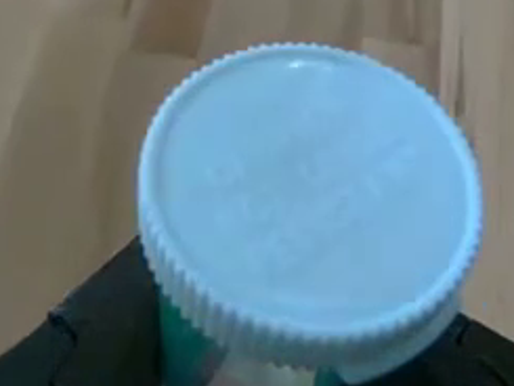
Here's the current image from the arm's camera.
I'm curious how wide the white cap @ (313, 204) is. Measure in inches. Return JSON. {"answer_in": 1.2}
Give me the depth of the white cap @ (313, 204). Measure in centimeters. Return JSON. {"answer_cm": 6.1}
